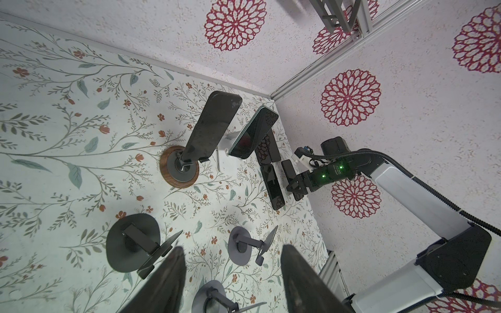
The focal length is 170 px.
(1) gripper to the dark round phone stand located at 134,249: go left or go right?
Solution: left
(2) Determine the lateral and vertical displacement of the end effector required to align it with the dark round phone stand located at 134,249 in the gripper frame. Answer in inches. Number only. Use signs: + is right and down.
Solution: [-6.5, 6.9]
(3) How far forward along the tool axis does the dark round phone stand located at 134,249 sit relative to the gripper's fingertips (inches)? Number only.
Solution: 5.3
